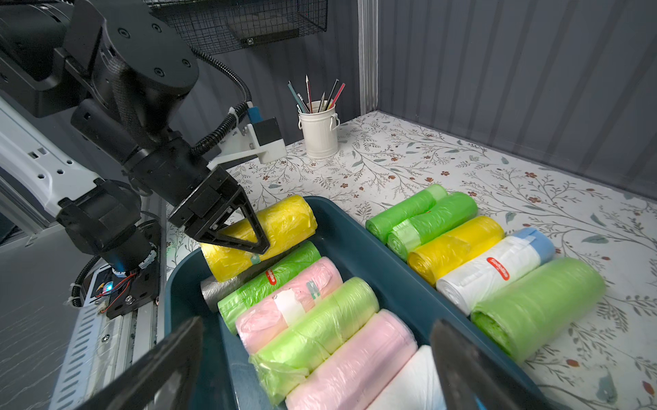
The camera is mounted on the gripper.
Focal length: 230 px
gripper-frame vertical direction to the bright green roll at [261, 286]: Down
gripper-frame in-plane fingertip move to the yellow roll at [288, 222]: Left by 3.8 centimetres, then down by 5.9 centimetres
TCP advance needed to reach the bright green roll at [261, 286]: 15.4 centimetres
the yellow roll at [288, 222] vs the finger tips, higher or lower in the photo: Higher
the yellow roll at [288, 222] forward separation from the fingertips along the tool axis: 17.7 centimetres
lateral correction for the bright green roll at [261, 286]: Left
